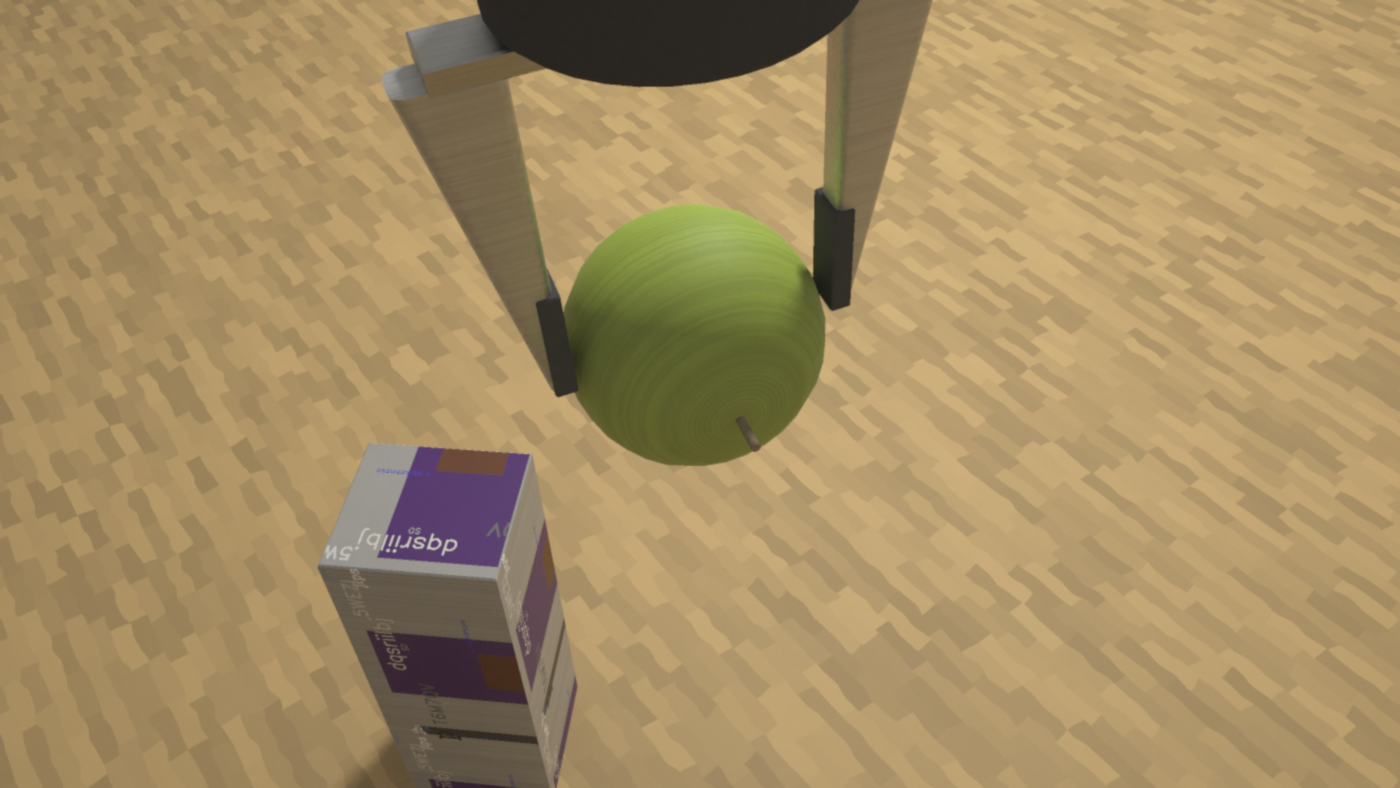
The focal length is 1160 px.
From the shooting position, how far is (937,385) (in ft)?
2.527

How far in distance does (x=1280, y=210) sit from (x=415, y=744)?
74.1 centimetres

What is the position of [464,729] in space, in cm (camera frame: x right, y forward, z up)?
(-10.8, 53.0, -15.3)

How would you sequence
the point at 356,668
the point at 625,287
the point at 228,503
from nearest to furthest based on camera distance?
1. the point at 625,287
2. the point at 356,668
3. the point at 228,503

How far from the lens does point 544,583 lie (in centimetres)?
52.3

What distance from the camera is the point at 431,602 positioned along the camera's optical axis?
456mm

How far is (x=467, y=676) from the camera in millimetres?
495

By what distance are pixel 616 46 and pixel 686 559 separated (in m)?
0.503

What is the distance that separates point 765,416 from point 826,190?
0.190 feet

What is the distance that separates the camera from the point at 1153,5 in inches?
44.02

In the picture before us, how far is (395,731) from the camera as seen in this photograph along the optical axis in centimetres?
53.9

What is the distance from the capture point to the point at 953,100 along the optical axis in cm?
101.0

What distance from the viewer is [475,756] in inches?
21.61

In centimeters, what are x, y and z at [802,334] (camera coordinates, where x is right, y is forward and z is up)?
(2.5, 28.7, 1.5)

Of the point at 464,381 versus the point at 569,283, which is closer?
the point at 464,381

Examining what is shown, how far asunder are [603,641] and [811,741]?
126 millimetres

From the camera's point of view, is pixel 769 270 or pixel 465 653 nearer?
pixel 769 270
